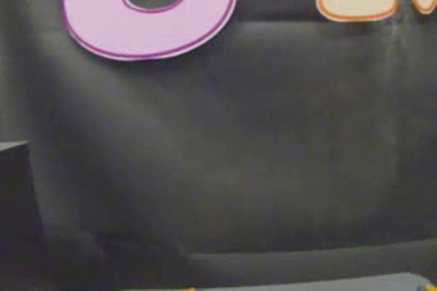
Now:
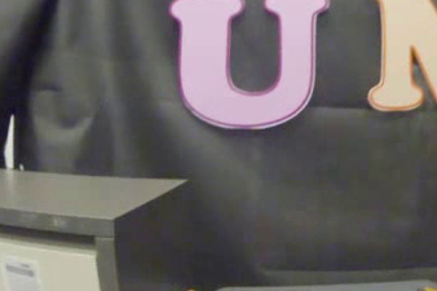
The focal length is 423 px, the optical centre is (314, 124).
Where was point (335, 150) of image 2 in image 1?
[277, 83]
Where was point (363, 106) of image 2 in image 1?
[312, 17]
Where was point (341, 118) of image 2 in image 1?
[282, 36]
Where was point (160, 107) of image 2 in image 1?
[43, 42]
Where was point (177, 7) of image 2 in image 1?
out of view
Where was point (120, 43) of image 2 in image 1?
out of view
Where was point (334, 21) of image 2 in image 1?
out of view
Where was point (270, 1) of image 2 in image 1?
out of view
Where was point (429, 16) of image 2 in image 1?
out of view
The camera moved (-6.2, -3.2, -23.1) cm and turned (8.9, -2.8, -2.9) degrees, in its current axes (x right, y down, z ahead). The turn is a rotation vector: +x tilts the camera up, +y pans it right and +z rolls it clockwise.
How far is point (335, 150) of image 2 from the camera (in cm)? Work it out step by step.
Match in image 1: (277, 83)
Lens distortion: too large to triangulate
Depth: about 78.1 cm
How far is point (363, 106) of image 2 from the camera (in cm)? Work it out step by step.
Match in image 1: (312, 17)
Lens distortion: too large to triangulate
Depth: about 78.5 cm
